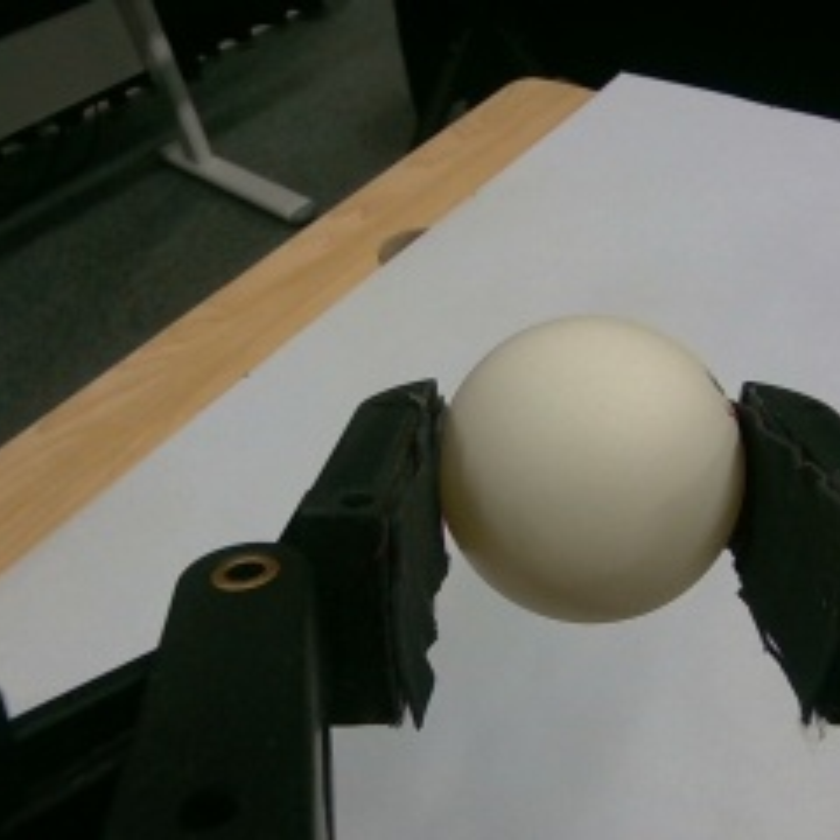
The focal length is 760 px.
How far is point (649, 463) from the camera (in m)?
0.091
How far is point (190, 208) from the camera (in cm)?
166.1
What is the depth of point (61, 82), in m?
1.498
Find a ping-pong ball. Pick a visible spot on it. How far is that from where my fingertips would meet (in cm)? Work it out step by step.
Where the fingertips would meet: at (587, 464), depth: about 11.2 cm
Ping-pong ball: at (593, 453), depth: about 9.1 cm
Forward = object depth - fingertip depth = 9.1 - 11.2 = -2.1 cm
Right of the fingertips: about -0.1 cm
Down from the fingertips: about -0.3 cm
Total distance = sqrt(forward^2 + right^2 + down^2) = sqrt((-2.1)^2 + (-0.1)^2 + (-0.3)^2) = 2.1 cm
